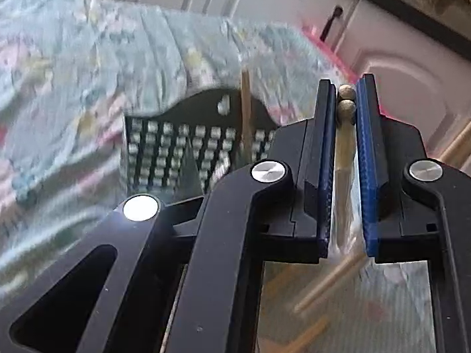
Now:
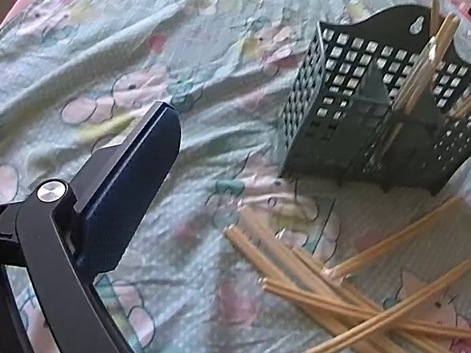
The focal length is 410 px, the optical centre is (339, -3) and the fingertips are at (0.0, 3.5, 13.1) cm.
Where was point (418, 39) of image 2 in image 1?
[228, 117]
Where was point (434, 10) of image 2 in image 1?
[243, 87]
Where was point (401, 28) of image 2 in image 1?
[209, 108]
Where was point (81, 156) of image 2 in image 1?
out of view
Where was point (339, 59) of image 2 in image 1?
[154, 145]
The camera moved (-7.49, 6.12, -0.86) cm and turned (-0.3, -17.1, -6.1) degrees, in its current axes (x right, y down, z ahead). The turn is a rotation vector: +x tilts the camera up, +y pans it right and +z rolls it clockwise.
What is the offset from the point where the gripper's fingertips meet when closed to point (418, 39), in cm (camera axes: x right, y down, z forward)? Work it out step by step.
Match in image 1: (228, 117)
Lens distortion: too large to triangulate
Estimated depth ≈ 37.1 cm
Right of the camera ≈ 7.3 cm
Down from the camera ≈ 3.9 cm
From the fingertips = (right, down, depth) - fingertips = (7.3, 3.9, 37.1) - (0.0, 3.5, 13.1) = (7.3, 0.4, 24.0) cm
Would the fingertips close on that exact spot? no
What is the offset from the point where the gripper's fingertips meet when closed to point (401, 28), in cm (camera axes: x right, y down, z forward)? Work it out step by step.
Match in image 1: (209, 108)
Lens distortion: too large to triangulate
Estimated depth ≈ 36.3 cm
Right of the camera = (x - centre x) * depth / focal length = (401 - 339) * 36.3 / 410 = 5.5 cm
Down from the camera = (y - centre y) * depth / focal length = (28 - (-3)) * 36.3 / 410 = 2.7 cm
From the fingertips = (right, down, depth) - fingertips = (5.5, 2.7, 36.3) - (0.0, 3.5, 13.1) = (5.5, -0.8, 23.2) cm
Would the fingertips close on that exact spot? no
